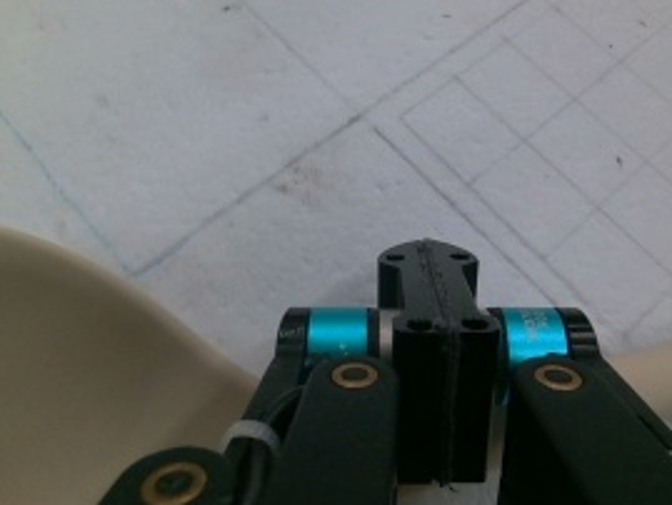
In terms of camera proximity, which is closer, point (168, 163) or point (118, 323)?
point (118, 323)

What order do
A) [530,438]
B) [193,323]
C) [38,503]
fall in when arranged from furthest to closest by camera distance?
[193,323] > [38,503] > [530,438]

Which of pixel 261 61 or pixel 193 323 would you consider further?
pixel 261 61

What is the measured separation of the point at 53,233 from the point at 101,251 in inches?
0.43

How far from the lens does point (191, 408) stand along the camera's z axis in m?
0.089

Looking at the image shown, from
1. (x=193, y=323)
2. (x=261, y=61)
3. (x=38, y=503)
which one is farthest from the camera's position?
(x=261, y=61)

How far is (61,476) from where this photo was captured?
0.276 ft

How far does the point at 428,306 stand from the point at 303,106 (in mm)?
71

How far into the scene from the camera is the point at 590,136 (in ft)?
0.426

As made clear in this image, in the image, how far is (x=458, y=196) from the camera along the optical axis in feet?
0.401

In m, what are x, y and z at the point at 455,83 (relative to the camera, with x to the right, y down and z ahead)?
(0.030, -0.042, 0.135)

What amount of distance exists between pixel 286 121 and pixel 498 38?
61 millimetres

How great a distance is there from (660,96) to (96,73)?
141 millimetres

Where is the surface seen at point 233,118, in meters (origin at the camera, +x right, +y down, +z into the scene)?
(-0.024, -0.031, 0.129)

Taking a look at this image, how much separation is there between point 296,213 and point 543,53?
7.9 cm

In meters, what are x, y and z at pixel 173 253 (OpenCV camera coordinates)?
(-0.034, 0.000, 0.115)

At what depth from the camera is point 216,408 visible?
0.089m

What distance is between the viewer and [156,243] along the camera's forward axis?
0.116 m

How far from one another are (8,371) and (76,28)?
91mm

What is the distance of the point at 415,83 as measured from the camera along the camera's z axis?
5.30 inches

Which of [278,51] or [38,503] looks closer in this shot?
[38,503]

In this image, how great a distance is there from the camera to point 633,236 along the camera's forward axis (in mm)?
120

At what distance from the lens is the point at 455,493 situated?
0.098 metres
